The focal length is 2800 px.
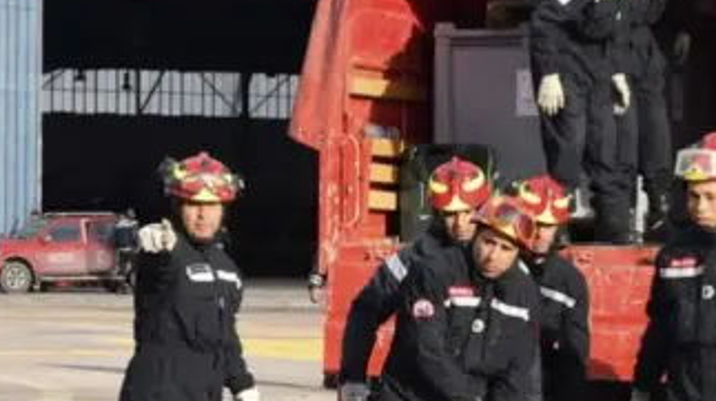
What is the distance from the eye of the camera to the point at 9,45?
50.0 meters

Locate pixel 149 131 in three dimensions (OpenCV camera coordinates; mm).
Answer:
(-5489, -1811, 73613)

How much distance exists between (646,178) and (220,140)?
200 feet

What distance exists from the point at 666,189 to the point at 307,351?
18444mm

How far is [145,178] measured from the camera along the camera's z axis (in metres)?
72.9

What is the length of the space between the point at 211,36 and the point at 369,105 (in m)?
55.1

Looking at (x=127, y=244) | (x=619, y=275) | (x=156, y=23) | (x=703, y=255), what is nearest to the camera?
(x=703, y=255)

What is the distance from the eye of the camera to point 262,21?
6628 cm

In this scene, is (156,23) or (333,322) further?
(156,23)

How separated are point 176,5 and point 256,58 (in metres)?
4.83

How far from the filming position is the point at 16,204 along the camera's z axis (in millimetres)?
51122

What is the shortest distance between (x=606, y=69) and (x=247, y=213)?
198ft

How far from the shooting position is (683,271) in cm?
1048

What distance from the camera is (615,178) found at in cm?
1301

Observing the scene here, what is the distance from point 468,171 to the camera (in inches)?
436

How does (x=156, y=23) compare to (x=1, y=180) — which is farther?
(x=156, y=23)

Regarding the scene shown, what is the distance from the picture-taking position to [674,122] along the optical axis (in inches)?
568

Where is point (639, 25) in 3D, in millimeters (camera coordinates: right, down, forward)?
(1321, -821, 13173)

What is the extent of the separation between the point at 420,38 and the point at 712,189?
12.4 feet

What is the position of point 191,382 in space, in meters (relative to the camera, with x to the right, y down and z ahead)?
(-0.63, 0.69, 10.65)

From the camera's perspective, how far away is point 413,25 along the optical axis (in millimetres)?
13969

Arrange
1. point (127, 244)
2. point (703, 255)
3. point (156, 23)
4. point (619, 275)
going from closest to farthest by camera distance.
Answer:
point (703, 255)
point (619, 275)
point (127, 244)
point (156, 23)

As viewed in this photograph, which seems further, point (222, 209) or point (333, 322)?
point (333, 322)
